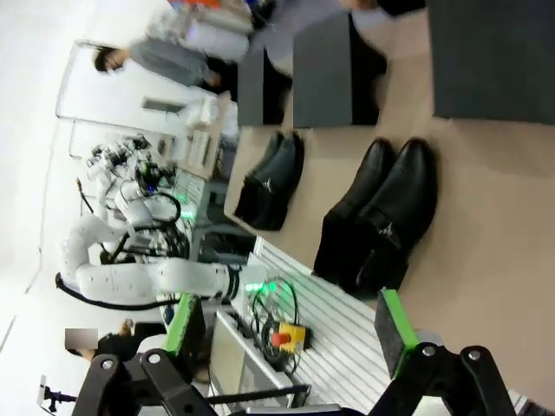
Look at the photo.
In this image, the depth of point (360, 144) is roughly 24 inches.
The picture puts point (174, 94) at a depth of 147 inches.
From where the picture was taken, point (279, 235) is about 33 inches away.
Along the camera's viewing axis, point (287, 103) is 36 inches out.
